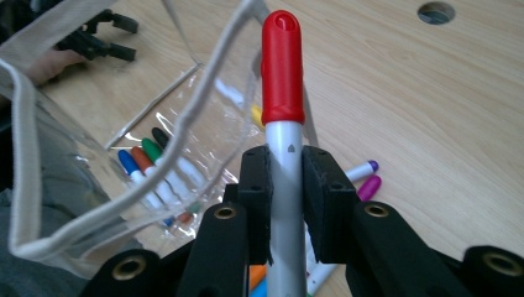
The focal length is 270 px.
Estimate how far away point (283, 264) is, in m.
0.090
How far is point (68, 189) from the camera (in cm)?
39.4
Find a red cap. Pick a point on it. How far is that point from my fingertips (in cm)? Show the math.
Where the fingertips would meet: at (282, 169), depth ≈ 11.2 cm
Red cap: at (282, 68), depth ≈ 11.4 cm
Forward = object depth - fingertip depth = 11.4 - 11.2 = 0.2 cm
Right of the fingertips ≈ 0.0 cm
Down from the fingertips ≈ -4.3 cm
Total distance = √(forward² + right² + down²) = √(0.2² + 0.0² + (-4.3)²) = 4.3 cm
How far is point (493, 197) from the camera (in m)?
0.276
